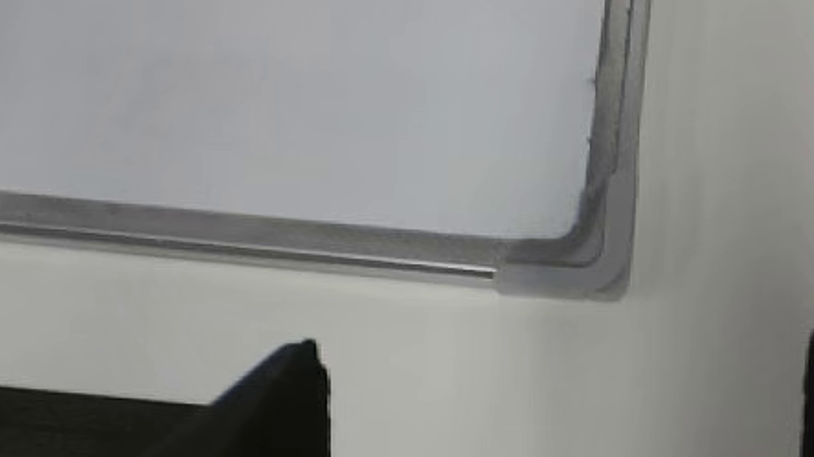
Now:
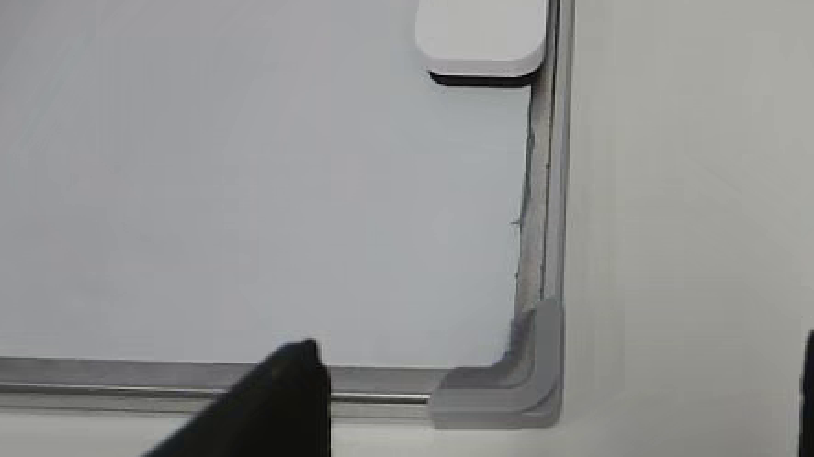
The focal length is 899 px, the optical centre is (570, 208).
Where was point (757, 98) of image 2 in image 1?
out of view
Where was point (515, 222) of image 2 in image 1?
[590, 80]
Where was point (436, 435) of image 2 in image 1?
[499, 300]
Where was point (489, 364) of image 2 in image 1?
[556, 236]
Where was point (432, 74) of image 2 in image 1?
out of view
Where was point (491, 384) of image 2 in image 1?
[558, 261]
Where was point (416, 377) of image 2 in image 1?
[481, 246]
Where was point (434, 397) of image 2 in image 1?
[499, 271]
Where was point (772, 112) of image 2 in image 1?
out of view
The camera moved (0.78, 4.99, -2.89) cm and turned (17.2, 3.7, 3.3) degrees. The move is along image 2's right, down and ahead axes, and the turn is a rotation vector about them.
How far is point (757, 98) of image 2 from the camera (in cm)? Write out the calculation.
Match in image 1: out of view, so can't triangulate
Depth ≈ 42.2 cm
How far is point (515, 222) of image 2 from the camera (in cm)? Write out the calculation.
Match in image 1: (590, 80)
Lens distortion: small
Without the rotation = (590, 80) rotated by (-17.2, -3.7, -3.3) degrees = (532, 353)
Shift in y = 353 - 222 = 131 px
Pixels from centre = 353 - 208 = 145 px
Depth = (focal length * move down - pixels from centre * move ahead) / shift = (899 * 4.99 - 145 * (-2.89)) / 131 = (4486.01 - (-419.05)) / 131 = 4905.06 / 131 = 37.4 cm
